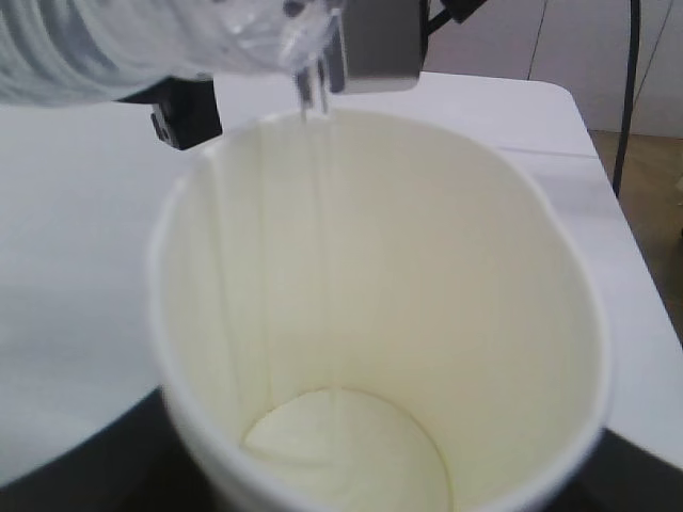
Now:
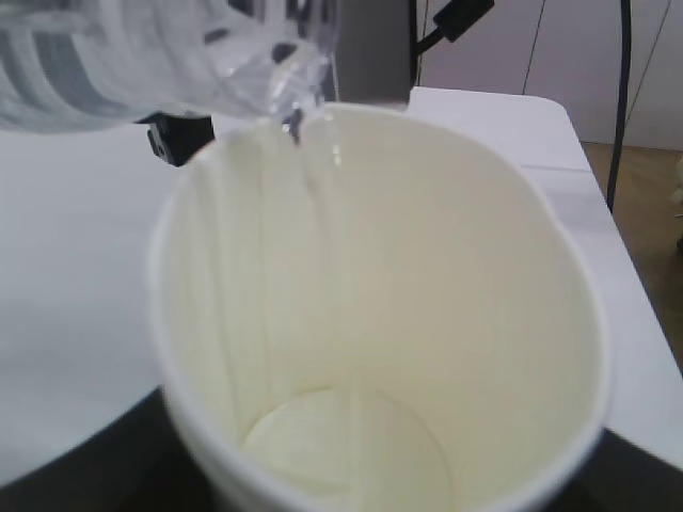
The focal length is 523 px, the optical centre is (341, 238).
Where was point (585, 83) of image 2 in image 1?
[592, 69]
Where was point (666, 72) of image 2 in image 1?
[674, 57]
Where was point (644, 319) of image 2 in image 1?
[649, 308]
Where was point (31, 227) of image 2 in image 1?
[32, 212]
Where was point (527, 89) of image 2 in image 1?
[533, 71]
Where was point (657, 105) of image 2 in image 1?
[665, 91]
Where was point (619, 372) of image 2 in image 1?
[623, 361]
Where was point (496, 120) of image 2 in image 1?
[502, 105]
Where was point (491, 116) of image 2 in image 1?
[497, 102]
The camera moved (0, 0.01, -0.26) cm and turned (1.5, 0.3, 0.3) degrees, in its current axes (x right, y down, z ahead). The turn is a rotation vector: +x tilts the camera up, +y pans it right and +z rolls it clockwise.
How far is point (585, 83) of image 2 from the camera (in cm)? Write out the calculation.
Match in image 1: (592, 69)
Lens distortion: small
Corrected for the turn = (592, 69) rotated by (-1.5, -0.3, -0.3) degrees = (586, 83)
Shift in x = 586 - 585 = 1 px, too small to triangulate
Estimated depth: about 178.6 cm
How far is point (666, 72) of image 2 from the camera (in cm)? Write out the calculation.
Match in image 1: (674, 57)
Lens distortion: small
Corrected for the turn = (674, 57) rotated by (-1.5, -0.3, -0.3) degrees = (666, 71)
Shift in y = 71 - 72 = -1 px, too small to triangulate
Estimated depth: about 174.5 cm
